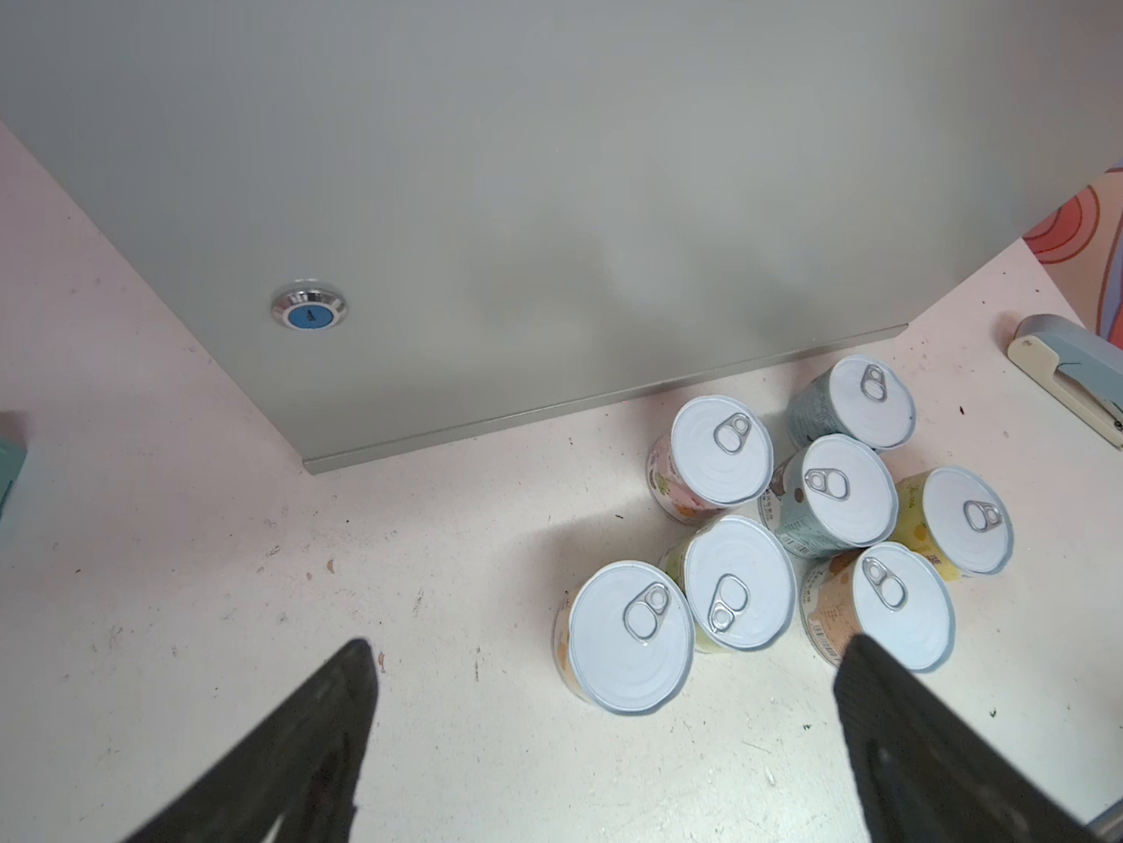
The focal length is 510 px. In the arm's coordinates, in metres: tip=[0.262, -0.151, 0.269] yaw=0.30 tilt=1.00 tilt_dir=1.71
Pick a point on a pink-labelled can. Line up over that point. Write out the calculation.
Pink-labelled can: at (709, 462)
Spot straight below the gripper: (501, 684)
Offset right in the picture ~ 0.122 m
Offset up in the picture ~ 0.121 m
Picture right, in the arm's axes = (cos(yaw), sin(yaw)) = (cos(0.30), sin(0.30)) = (0.955, 0.296)
Picture up, in the arm's axes = (-sin(yaw), cos(yaw)) = (-0.296, 0.955)
Move = offset right * picture right + offset up * picture up = 0.122 * (0.955, 0.296) + 0.121 * (-0.296, 0.955) = (0.081, 0.152) m
Goal = tip + move = (0.262, -0.151) + (0.081, 0.152) = (0.343, 0.001) m
Length of the move = sqrt(0.081**2 + 0.152**2) = 0.172 m
Lined up before moving (within 0.02 m)? 0.172 >= 0.02, so no
